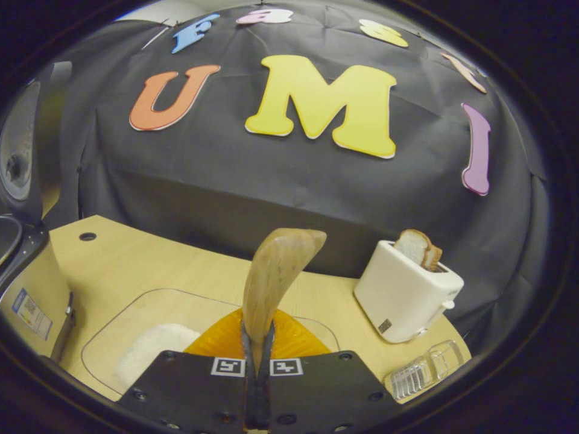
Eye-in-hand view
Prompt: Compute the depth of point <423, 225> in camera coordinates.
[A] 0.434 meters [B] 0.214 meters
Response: A

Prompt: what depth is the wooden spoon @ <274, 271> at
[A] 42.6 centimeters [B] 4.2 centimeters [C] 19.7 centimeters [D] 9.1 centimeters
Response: D

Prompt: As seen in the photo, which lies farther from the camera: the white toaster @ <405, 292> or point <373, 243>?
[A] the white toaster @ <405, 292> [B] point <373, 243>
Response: B

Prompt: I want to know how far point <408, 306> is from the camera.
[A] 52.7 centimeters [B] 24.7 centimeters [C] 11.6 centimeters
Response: B

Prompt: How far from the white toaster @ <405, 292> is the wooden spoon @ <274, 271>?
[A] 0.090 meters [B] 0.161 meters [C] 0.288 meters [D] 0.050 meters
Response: C

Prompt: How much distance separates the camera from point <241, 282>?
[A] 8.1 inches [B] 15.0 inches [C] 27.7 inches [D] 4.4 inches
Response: B

